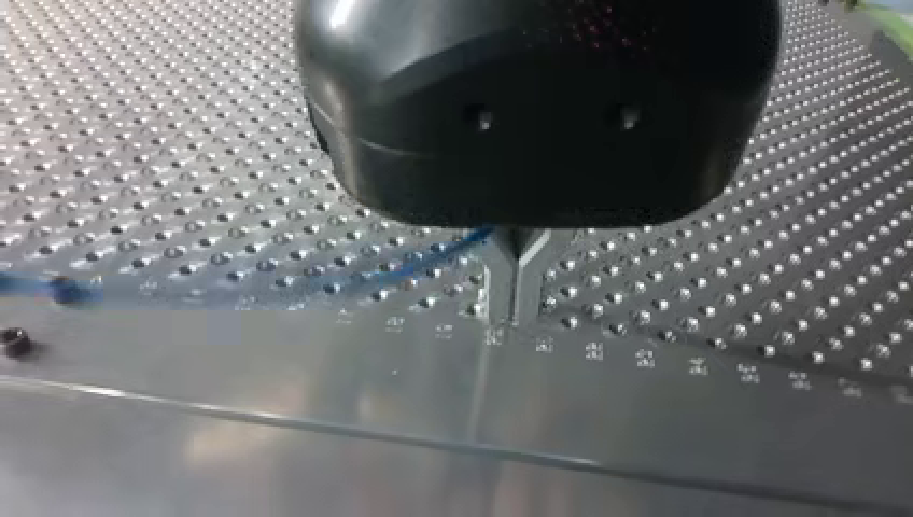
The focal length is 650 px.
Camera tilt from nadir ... 53 deg
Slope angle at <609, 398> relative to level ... 0 deg
